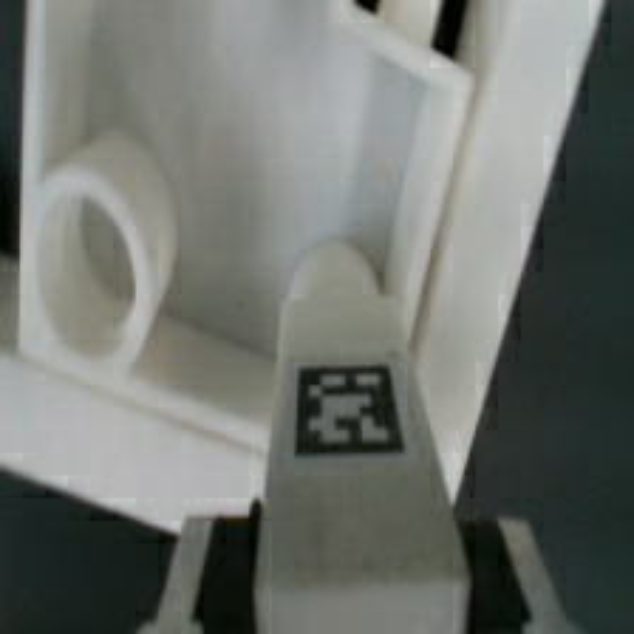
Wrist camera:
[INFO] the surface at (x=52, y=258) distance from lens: 122 millimeters
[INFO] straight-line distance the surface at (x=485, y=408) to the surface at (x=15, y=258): 161 millimeters
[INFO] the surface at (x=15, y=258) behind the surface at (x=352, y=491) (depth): 71 millimeters
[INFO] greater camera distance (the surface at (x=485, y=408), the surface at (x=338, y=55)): the surface at (x=485, y=408)
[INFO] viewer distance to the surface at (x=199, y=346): 144 millimeters
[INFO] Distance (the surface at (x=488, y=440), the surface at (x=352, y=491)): 108 millimeters
